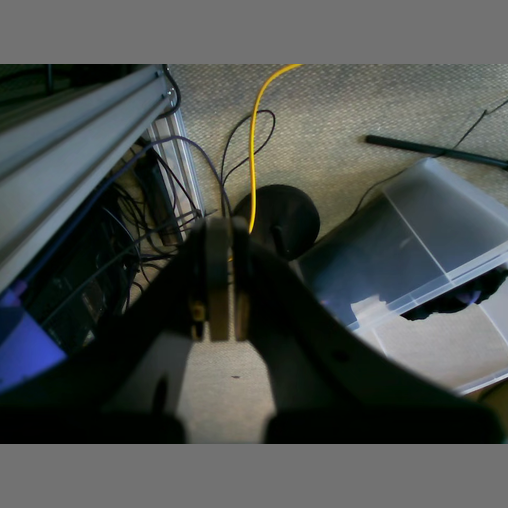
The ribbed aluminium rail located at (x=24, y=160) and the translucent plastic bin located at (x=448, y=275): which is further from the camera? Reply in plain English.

Given the ribbed aluminium rail located at (x=24, y=160) and the translucent plastic bin located at (x=448, y=275), the farther one from the lens is the translucent plastic bin.

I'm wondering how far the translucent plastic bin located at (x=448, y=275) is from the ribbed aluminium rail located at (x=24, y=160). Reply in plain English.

In the real scene, the ribbed aluminium rail located at (x=24, y=160) and the translucent plastic bin located at (x=448, y=275) are separated by 546 millimeters, point to point.

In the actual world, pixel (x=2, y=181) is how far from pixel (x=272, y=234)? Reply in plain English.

In the real scene, pixel (x=2, y=181) and pixel (x=272, y=234) are separated by 599 millimeters, point to point.

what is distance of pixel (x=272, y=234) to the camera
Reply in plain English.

From where the picture was taken, pixel (x=272, y=234) is about 714 millimeters away.

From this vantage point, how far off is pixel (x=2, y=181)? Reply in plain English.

Pixel (x=2, y=181) is at a depth of 141 millimeters.

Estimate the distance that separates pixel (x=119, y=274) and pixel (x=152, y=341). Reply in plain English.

A string stretched from pixel (x=119, y=274) to pixel (x=152, y=341) would measure 660 millimeters.

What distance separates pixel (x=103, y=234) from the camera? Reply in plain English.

The z-distance from the camera to pixel (x=103, y=234) is 578 millimeters.

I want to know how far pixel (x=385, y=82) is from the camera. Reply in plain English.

Pixel (x=385, y=82) sits 568 millimeters from the camera.

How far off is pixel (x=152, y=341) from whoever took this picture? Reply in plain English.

By my estimate, pixel (x=152, y=341) is 62 millimeters from the camera.

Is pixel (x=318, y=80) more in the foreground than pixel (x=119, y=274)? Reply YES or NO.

YES

